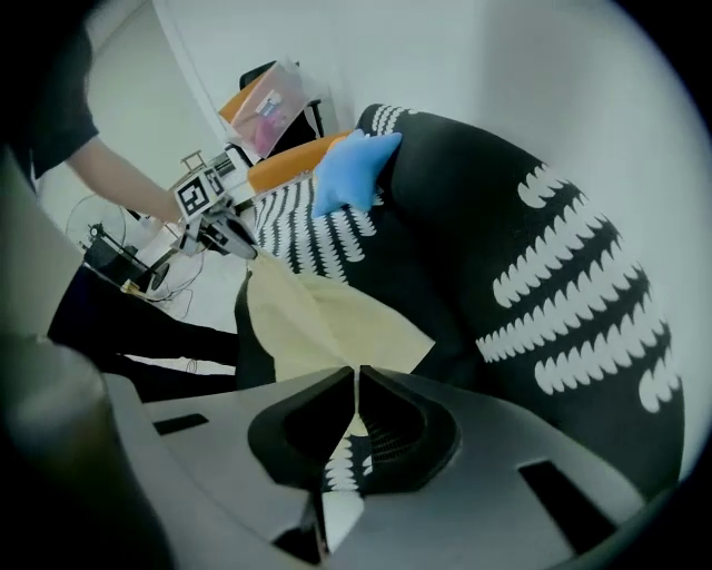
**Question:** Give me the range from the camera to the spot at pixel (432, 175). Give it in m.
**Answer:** 0.299 m.

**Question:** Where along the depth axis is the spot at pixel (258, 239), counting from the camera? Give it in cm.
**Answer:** 55.1 cm.

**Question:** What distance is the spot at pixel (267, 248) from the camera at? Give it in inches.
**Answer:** 20.2 in.

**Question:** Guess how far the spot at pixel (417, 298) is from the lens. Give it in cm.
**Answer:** 35.2 cm.

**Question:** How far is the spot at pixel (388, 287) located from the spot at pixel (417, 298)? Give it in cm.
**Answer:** 6.9 cm.

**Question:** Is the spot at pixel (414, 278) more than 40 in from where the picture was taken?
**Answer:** No.

